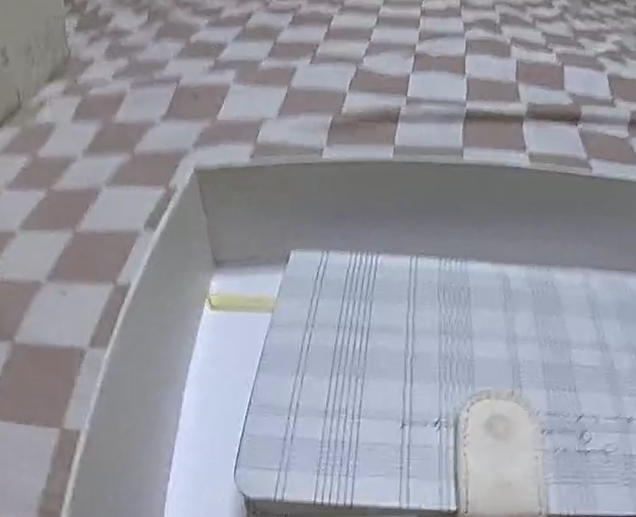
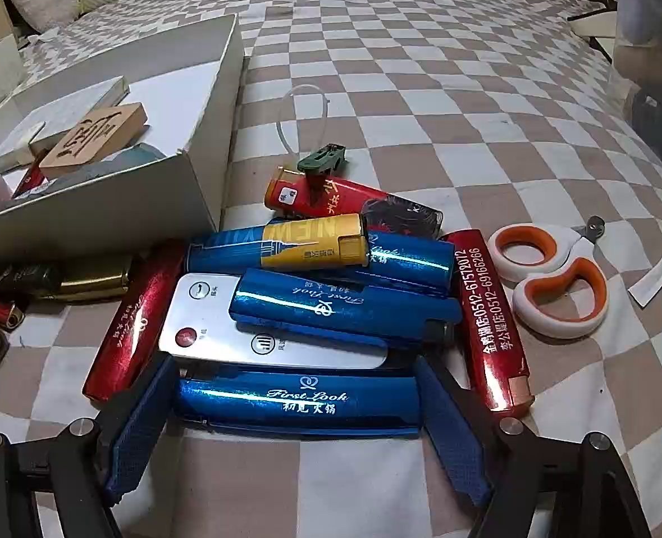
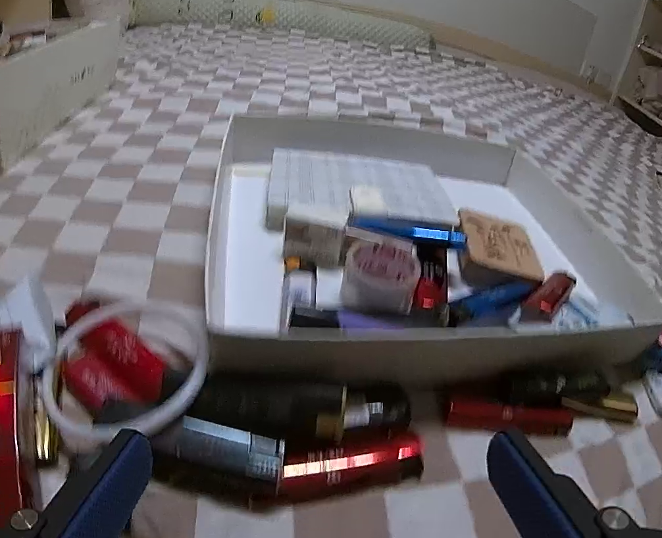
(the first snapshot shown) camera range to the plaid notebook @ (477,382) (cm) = 15.9
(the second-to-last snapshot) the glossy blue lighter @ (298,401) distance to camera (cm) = 10.0
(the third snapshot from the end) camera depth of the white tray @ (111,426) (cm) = 13.8
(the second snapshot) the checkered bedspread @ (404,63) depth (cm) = 27.6
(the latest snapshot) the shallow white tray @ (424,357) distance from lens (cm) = 17.7
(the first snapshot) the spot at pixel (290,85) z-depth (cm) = 37.8
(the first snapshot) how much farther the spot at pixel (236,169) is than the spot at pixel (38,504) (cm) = 6.0
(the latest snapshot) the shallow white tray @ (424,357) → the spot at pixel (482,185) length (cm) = 31.2
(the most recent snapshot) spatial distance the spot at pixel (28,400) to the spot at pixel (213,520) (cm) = 9.4
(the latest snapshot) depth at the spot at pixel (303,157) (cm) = 35.1
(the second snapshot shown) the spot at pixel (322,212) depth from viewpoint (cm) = 14.9
